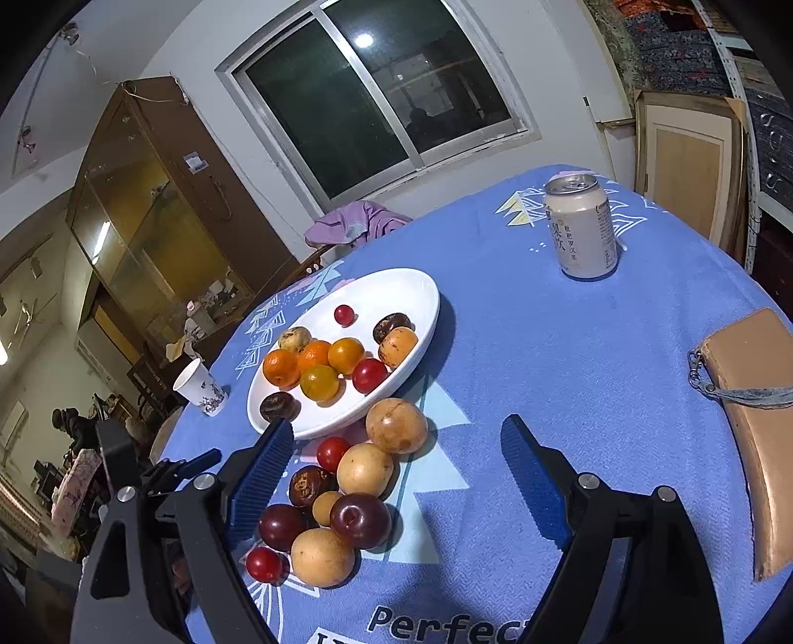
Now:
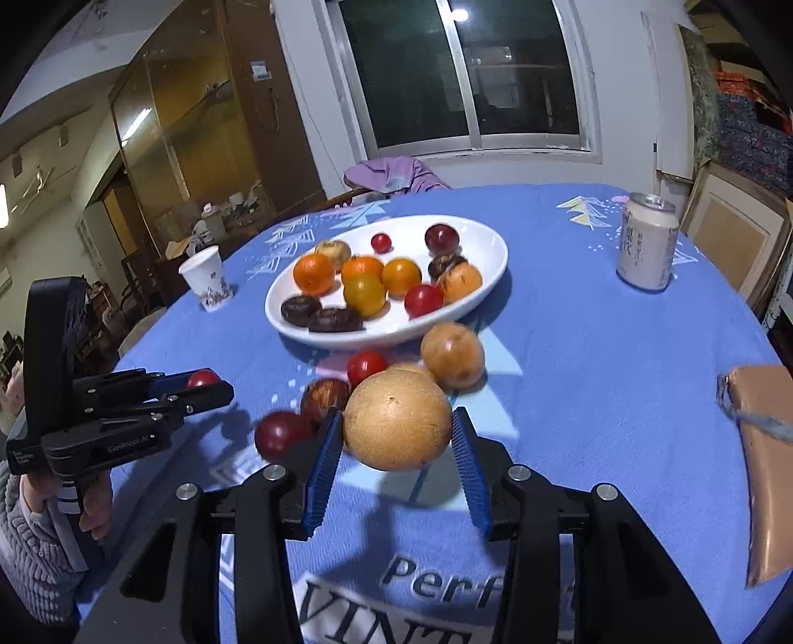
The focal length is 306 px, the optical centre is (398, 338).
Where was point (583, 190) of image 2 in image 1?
[519, 184]
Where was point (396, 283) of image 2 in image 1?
[342, 365]
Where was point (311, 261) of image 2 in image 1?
[274, 359]
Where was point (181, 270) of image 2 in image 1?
[175, 388]
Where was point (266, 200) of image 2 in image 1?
[242, 284]
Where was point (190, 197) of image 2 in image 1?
[174, 295]
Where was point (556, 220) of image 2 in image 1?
[495, 229]
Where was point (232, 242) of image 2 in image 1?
[222, 335]
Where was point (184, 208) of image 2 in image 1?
[170, 310]
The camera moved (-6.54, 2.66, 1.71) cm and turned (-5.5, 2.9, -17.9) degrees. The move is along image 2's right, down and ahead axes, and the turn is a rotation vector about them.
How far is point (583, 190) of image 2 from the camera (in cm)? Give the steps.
In image 1: (519, 184)
Lens distortion: too large to triangulate
Depth ~ 45.8 cm
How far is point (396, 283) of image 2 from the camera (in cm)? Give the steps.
In image 1: (342, 365)
Lens distortion: small
Corrected for the turn = (342, 365) rotated by (5.5, -2.9, 17.9) degrees = (325, 315)
Shift in x = 325 - 396 = -71 px
Pixels from centre = 325 - 398 = -73 px
Depth = (focal length * move right - pixels from centre * move ahead) / shift = (306 * (-6.54) - (-73) * 1.71) / (-71) = (-2001.24 - (-124.83)) / (-71) = -1876.41 / (-71) = 26.4 cm
